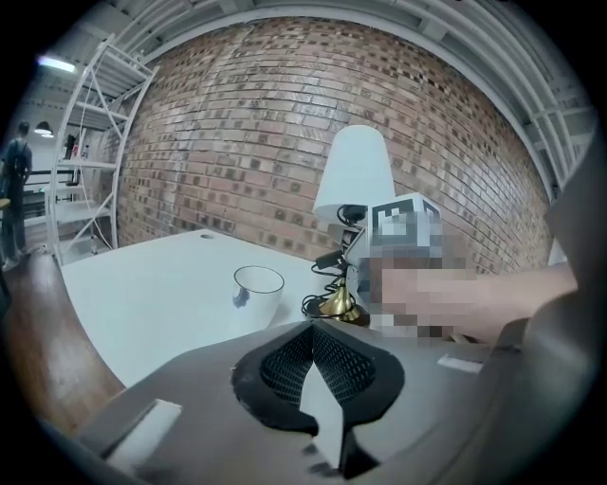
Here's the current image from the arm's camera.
distant one of the spot at (x=199, y=224), the spot at (x=246, y=331)	spot at (x=199, y=224)
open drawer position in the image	No open drawer in view
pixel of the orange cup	No orange cup visible
the cup camera range (inches)	6.8
